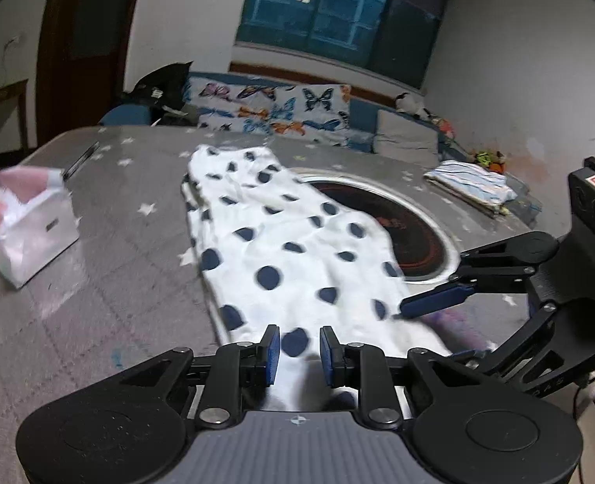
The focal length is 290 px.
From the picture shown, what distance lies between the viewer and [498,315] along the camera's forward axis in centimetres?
27.1

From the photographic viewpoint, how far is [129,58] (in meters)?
1.498

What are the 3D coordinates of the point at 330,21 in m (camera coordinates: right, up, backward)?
(0.305, 2.117, -2.182)

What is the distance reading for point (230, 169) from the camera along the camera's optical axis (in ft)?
1.244

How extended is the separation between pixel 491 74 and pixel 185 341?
2806mm

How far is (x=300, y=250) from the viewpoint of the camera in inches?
10.33

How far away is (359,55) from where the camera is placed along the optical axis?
7.971ft

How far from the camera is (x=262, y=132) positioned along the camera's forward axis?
1.778 meters

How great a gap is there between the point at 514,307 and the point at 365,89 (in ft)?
8.121

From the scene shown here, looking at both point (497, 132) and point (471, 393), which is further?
point (497, 132)

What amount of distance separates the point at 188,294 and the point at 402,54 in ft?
10.650

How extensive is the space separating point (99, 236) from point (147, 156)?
0.220 meters

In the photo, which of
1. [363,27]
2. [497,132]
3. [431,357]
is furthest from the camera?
[363,27]

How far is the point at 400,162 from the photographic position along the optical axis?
0.711m

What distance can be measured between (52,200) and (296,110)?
185.2 cm

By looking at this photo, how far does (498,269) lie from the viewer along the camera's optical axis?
7.03 inches

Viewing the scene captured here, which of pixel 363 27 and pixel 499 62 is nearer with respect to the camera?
pixel 499 62

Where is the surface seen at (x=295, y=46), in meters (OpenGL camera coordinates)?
(-0.024, 1.830, -2.284)

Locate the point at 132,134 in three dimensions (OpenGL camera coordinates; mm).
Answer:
(-326, 220, -486)

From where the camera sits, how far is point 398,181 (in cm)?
56.1

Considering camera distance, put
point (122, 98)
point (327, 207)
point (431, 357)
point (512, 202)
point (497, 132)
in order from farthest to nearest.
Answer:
point (497, 132)
point (512, 202)
point (122, 98)
point (327, 207)
point (431, 357)

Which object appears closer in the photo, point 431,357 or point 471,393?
point 471,393

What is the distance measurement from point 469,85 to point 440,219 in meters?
2.498
